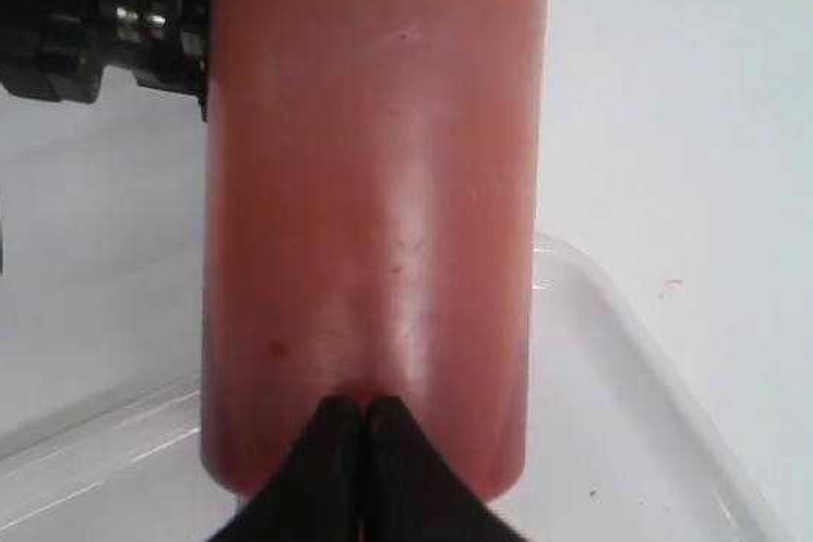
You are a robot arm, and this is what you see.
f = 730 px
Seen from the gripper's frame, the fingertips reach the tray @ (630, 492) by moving 3.4 in right, 2.7 in down and 3.6 in forward.
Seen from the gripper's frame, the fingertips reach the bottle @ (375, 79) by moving 0.1 in right, 2.5 in up and 0.9 in forward.
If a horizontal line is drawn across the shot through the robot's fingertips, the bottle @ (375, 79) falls above it.
